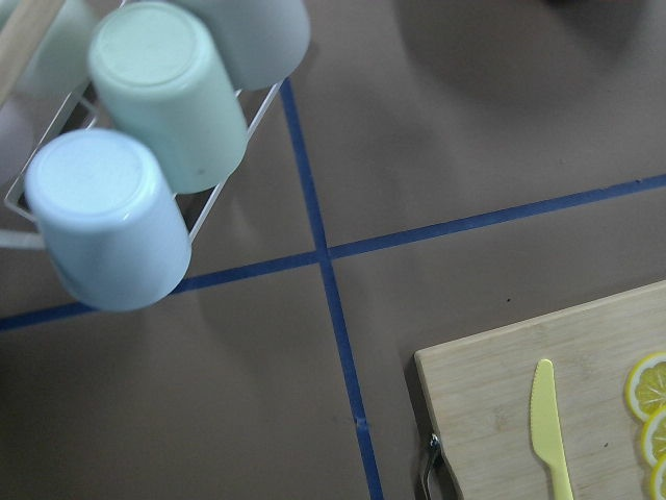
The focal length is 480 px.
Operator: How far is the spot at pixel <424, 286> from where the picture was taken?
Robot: 0.379 m.
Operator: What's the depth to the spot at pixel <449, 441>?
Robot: 0.361 m.
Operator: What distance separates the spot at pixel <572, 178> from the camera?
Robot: 0.391 m.
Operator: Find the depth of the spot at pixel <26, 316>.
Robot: 0.355 m.
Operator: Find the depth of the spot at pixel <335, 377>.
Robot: 0.371 m.
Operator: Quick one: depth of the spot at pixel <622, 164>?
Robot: 0.395 m.
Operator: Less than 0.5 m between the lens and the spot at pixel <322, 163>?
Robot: Yep.
